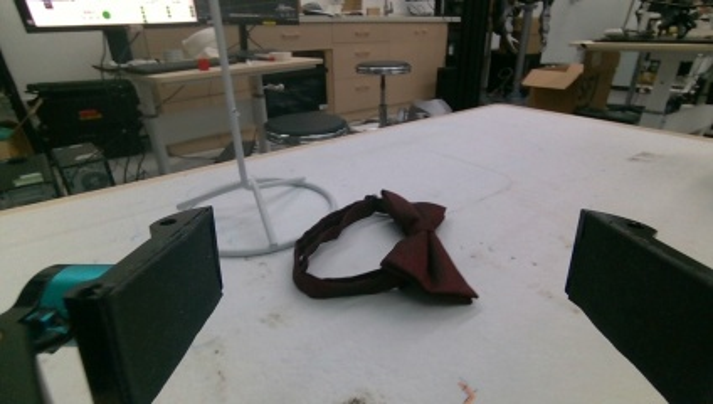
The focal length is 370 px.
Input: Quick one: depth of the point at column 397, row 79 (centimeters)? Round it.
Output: approx. 343 centimeters
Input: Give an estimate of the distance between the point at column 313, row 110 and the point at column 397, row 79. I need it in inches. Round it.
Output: approx. 38 inches
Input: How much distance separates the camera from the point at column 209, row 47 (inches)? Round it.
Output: approx. 66 inches
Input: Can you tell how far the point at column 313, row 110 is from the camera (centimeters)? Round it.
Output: approx. 294 centimeters
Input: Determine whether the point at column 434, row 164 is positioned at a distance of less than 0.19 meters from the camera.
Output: no
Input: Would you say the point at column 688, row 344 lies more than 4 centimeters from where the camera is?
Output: yes
